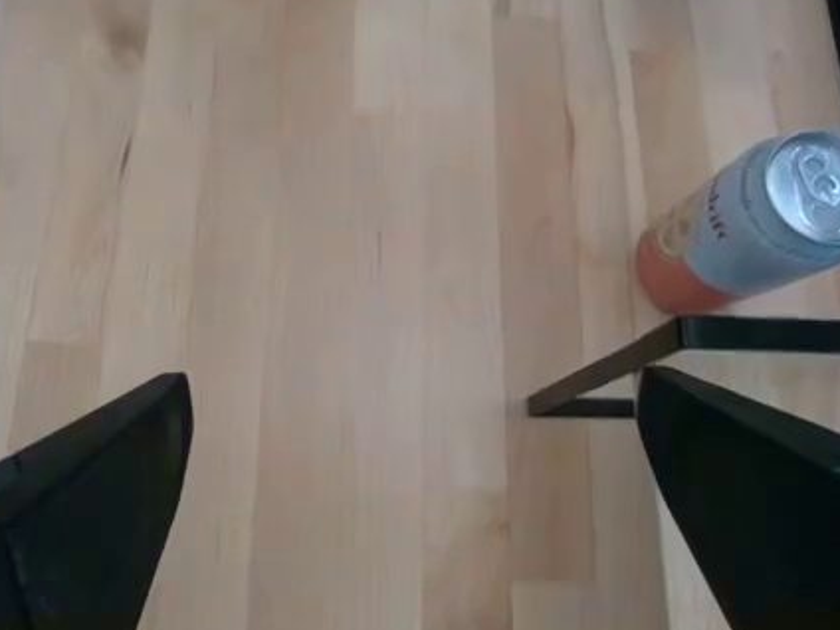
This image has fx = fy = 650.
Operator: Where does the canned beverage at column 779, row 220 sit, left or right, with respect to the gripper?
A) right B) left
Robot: A
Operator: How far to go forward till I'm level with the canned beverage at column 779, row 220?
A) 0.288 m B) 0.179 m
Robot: B
